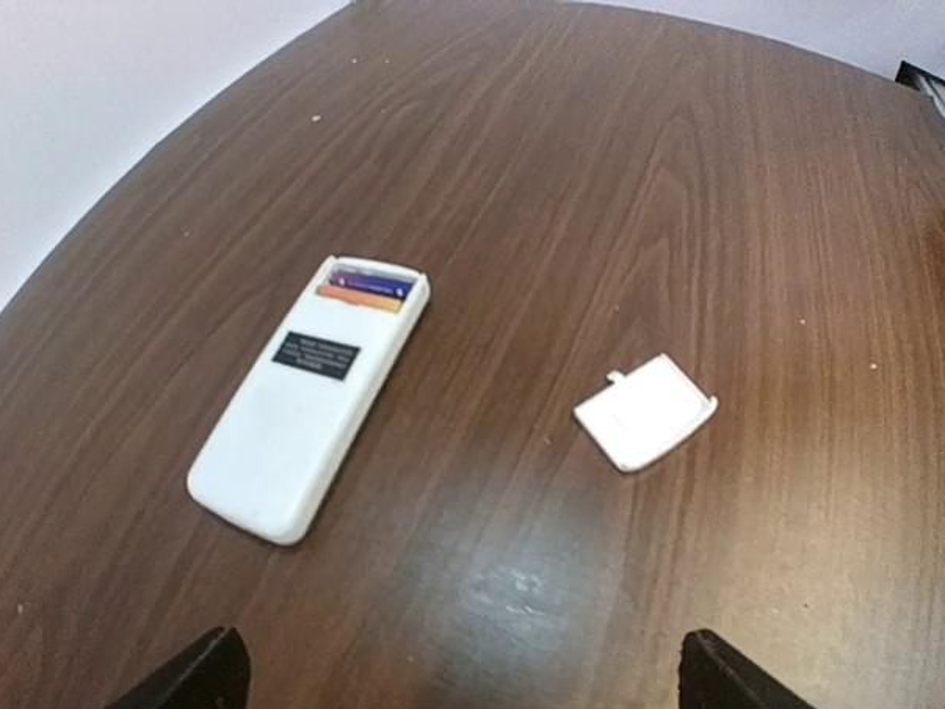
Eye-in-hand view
(1) Looking at this photo, which direction (right or left) should the gripper shift to avoid the small white square lid?
Options: left | right
Solution: left
(2) Say right or left: where is the white remote control relative to the gripper jaws in the photo?
Options: left | right
Solution: left
